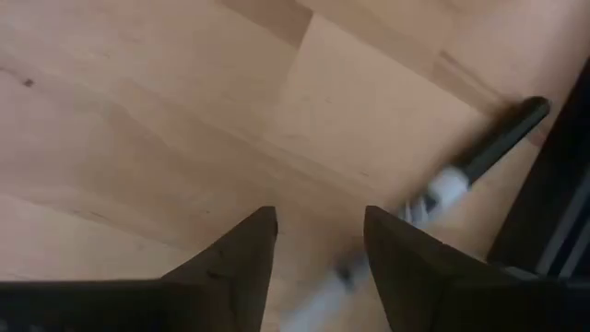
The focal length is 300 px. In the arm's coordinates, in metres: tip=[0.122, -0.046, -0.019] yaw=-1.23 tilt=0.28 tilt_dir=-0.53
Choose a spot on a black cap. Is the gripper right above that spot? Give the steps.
Black cap: at (504, 138)
Where the gripper would land: (321, 219)
Error right in the image ≈ 0.069 m
Error up in the image ≈ 0.028 m
Image right, in the arm's axes = (cos(yaw), sin(yaw)) = (cos(-1.23), sin(-1.23)) = (0.334, -0.942)
Image up, in the arm's axes = (-sin(yaw), cos(yaw)) = (0.942, 0.334)
Move = error right · image right + error up · image up = 0.069 · (0.334, -0.942) + 0.028 · (0.942, 0.334) = (0.049, -0.056) m
New position = tip + move = (0.122, -0.046) + (0.049, -0.056) = (0.171, -0.102) m
Length of the move = √(0.049² + (-0.056)²) = 0.074 m
Lined up (within 0.02 m)? 0.074 ≥ 0.02, so no
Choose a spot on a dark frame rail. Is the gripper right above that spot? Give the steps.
Dark frame rail: at (553, 212)
Where the gripper would land: (321, 219)
Error right in the image ≈ 0.086 m
Error up in the image ≈ 0.001 m
Image right, in the arm's axes = (cos(yaw), sin(yaw)) = (cos(-1.23), sin(-1.23)) = (0.334, -0.942)
Image up, in the arm's axes = (-sin(yaw), cos(yaw)) = (0.942, 0.334)
Move = error right · image right + error up · image up = 0.086 · (0.334, -0.942) + 0.001 · (0.942, 0.334) = (0.030, -0.081) m
New position = tip + move = (0.122, -0.046) + (0.030, -0.081) = (0.152, -0.127) m
Length of the move = √(0.030² + (-0.081)²) = 0.086 m
Lined up (within 0.02 m)? 0.086 ≥ 0.02, so no
